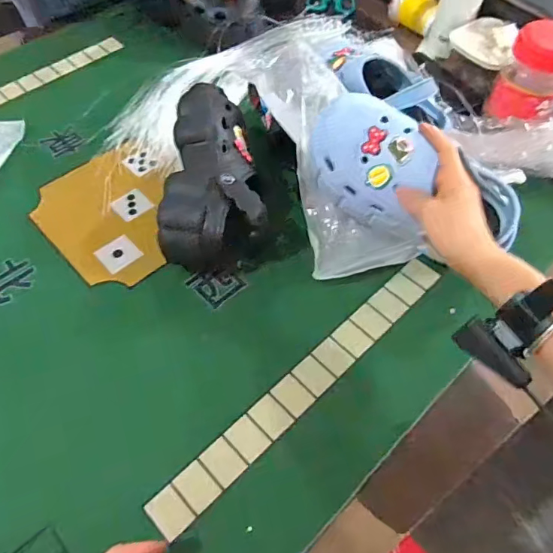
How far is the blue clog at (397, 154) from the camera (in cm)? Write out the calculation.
Edges: (315, 121), (510, 249)
Physical size ≈ 24.6 cm
Size in the image = √((510 − 315)² + (249 − 121)²) = 233 px
Focal length ≈ 460 px
Distance = focal length × physical size / size in the image = 460 × 24.6 / 233 = 48.6 cm
